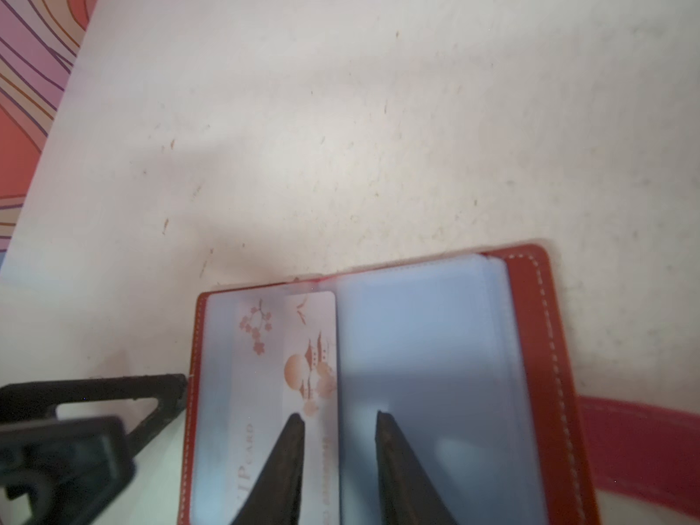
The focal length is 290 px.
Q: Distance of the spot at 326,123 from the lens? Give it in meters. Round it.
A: About 0.15 meters.
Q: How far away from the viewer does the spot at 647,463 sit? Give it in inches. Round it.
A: About 3 inches.
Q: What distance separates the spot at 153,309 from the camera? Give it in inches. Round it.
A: About 7 inches.
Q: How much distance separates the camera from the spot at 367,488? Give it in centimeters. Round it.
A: About 10 centimeters.
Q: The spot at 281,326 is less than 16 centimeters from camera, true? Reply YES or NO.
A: YES.
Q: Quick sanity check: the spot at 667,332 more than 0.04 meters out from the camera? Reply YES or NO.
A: YES.
